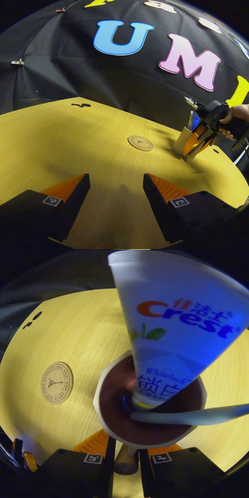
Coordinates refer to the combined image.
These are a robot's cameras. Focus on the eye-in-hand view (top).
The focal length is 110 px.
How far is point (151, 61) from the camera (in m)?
0.461
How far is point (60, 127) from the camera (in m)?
0.291
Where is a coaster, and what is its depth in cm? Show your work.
Location: (140, 142)
Endpoints: (127, 137), (153, 148)
Size in pixels = sqrt((153 - 127)^2 + (148 - 137)^2) = 28 px
Actual size ≈ 9.2 cm
Distance = focal length * actual size / size in pixels = 110 * 9.2 / 28 = 36.1 cm
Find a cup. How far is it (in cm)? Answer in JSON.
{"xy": [182, 143], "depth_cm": 33.9}
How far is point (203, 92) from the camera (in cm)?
47.1
